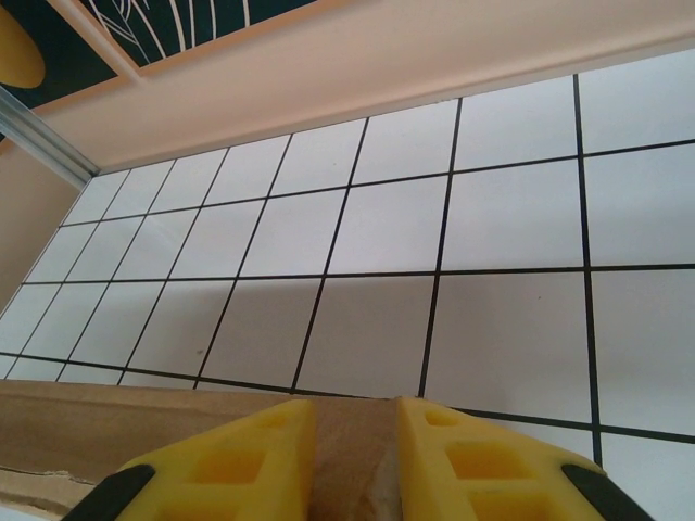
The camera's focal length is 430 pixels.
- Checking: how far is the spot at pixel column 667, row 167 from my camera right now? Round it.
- 11in.
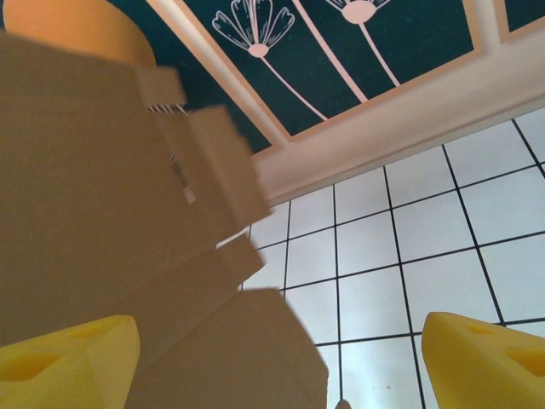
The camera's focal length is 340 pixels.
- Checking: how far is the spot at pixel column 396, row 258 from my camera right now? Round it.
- 19in.
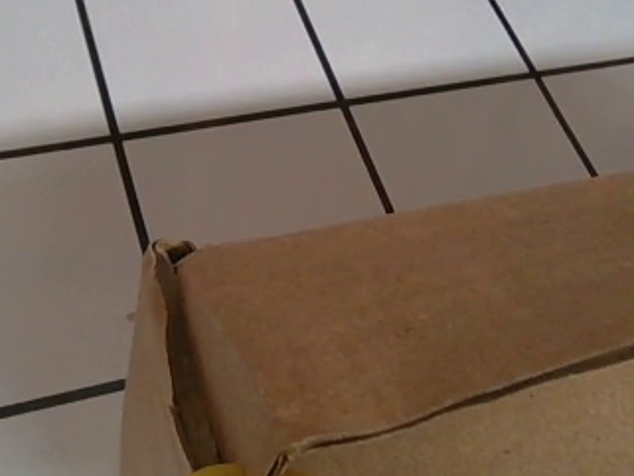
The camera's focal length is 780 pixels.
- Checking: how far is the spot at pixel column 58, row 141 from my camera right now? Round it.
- 12in.
